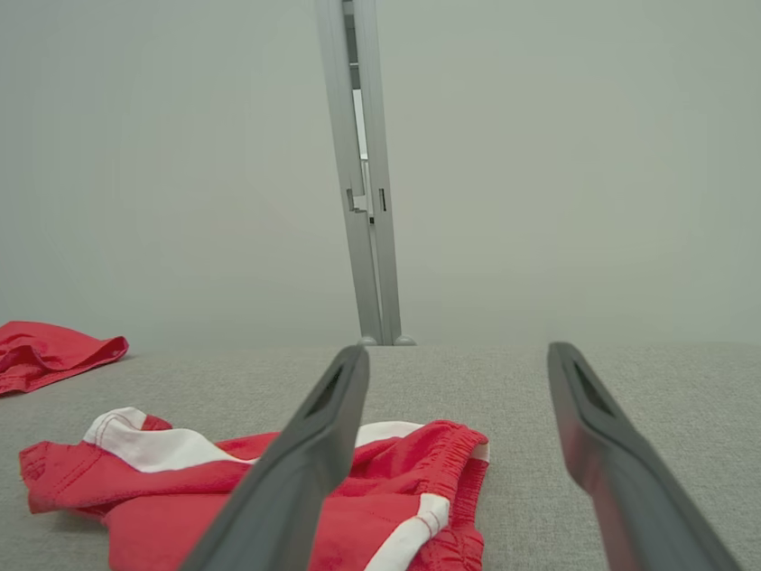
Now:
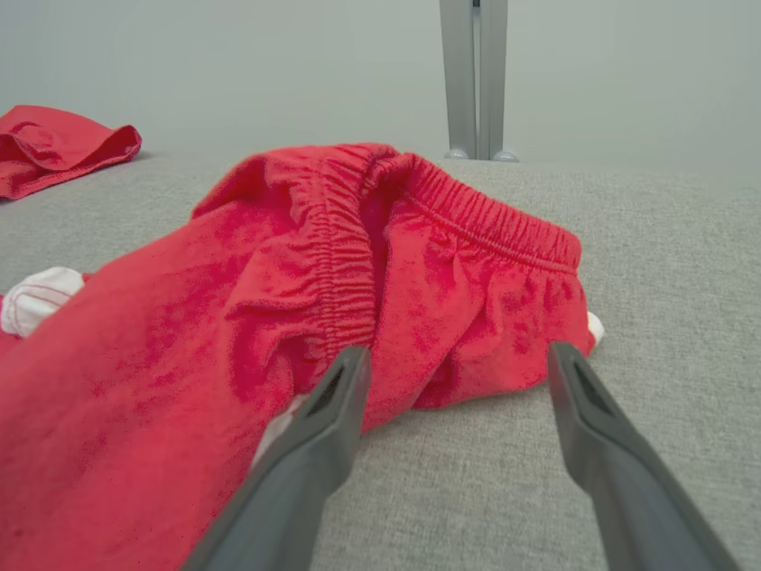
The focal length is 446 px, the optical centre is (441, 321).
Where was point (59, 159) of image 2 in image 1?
[57, 361]
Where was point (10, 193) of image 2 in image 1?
[24, 387]
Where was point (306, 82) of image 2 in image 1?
[247, 295]
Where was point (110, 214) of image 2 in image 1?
[115, 398]
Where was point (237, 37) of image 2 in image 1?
[194, 265]
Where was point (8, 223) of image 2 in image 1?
[28, 409]
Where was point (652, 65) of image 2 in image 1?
[493, 276]
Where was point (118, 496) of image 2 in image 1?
[185, 522]
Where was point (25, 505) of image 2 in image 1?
[136, 528]
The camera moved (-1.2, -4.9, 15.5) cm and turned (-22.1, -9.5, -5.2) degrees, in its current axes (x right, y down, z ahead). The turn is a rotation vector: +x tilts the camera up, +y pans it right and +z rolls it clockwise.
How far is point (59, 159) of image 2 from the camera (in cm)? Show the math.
Match in image 1: (57, 361)
Lens distortion: too large to triangulate
Estimated depth ≈ 36.4 cm
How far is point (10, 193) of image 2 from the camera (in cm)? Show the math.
Match in image 1: (24, 387)
Lens distortion: too large to triangulate
Estimated depth ≈ 31.8 cm
